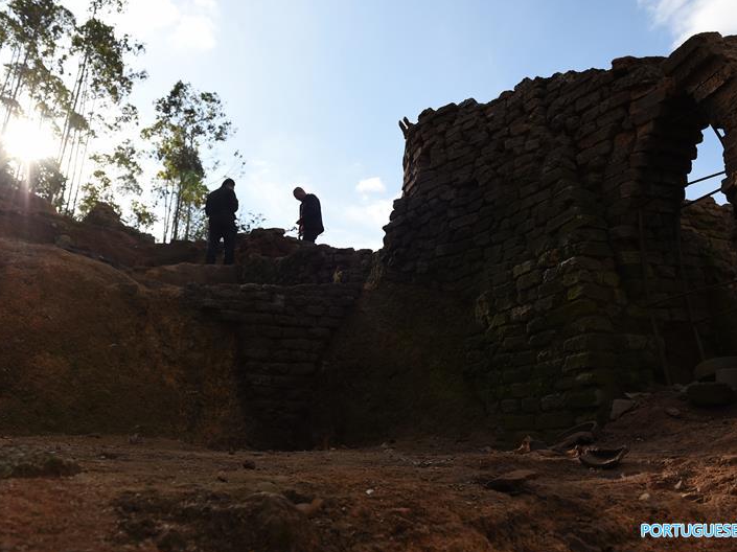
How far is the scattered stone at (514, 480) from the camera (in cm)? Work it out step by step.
Opposite edges: (486, 488), (536, 474)
Real size: about 29.8 cm
Apparent size = sqrt((536 - 486)^2 + (488 - 474)^2) = 52 px
Focal length: about 610 px
Depth = focal length * real size / apparent size = 610 * 29.8 / 52 = 349.6 cm
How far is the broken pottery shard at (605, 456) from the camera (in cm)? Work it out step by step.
Opposite edges: (576, 456), (624, 457)
Real size: about 34.7 cm
Apparent size = sqrt((624 - 576)^2 + (457 - 456)^2) = 48 px
Depth = focal length * real size / apparent size = 610 * 34.7 / 48 = 441.0 cm
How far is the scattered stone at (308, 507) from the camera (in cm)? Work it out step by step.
Opposite edges: (296, 509), (324, 500)
Real size: about 12.8 cm
Apparent size = sqrt((324 - 296)^2 + (509 - 500)^2) = 29 px
Depth = focal length * real size / apparent size = 610 * 12.8 / 29 = 269.2 cm
